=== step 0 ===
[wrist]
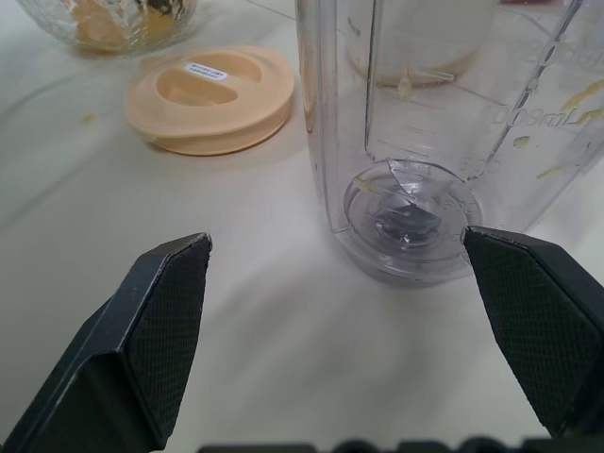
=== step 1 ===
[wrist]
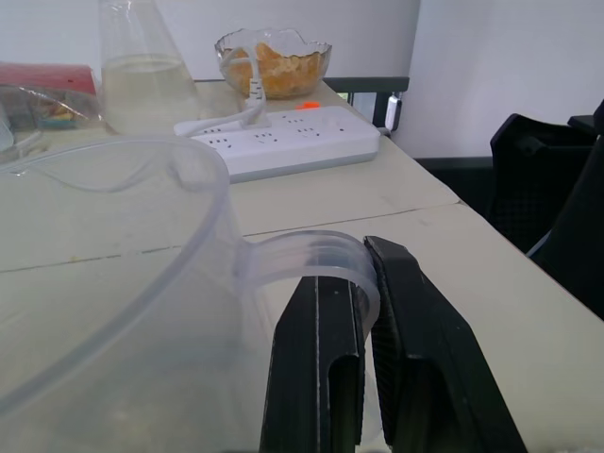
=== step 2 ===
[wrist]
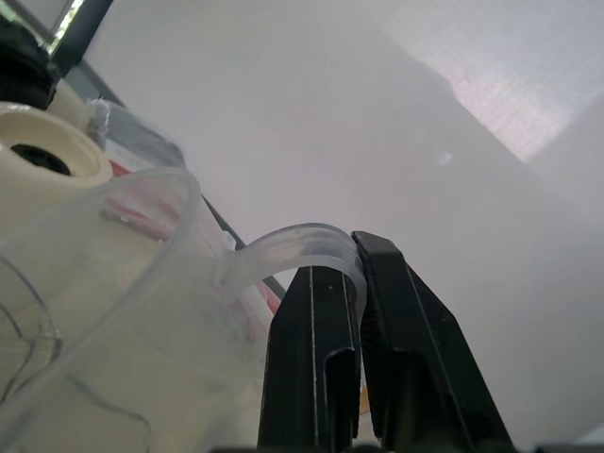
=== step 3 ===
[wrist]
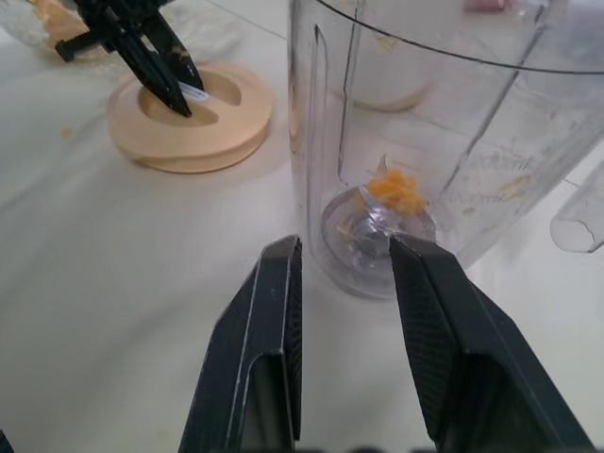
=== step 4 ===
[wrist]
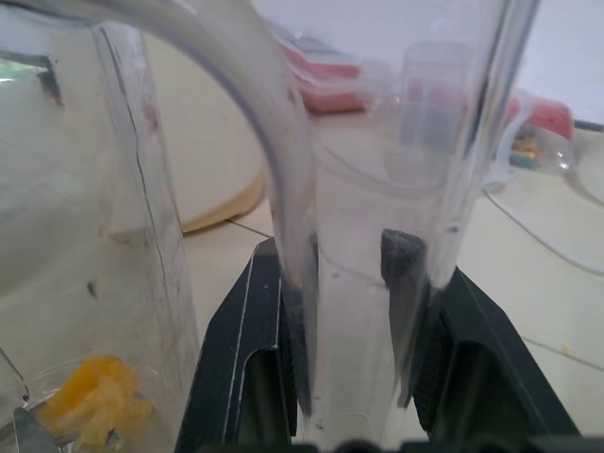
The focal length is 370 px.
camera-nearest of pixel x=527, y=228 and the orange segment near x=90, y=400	the orange segment near x=90, y=400
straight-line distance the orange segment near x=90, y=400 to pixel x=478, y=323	12.6 cm
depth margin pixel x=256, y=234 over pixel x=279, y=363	21.2 cm
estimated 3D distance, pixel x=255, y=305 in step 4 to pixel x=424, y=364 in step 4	3.4 cm
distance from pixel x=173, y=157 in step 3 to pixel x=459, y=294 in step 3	24.4 cm
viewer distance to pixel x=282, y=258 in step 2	8.1 cm
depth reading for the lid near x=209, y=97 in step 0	28.4 cm
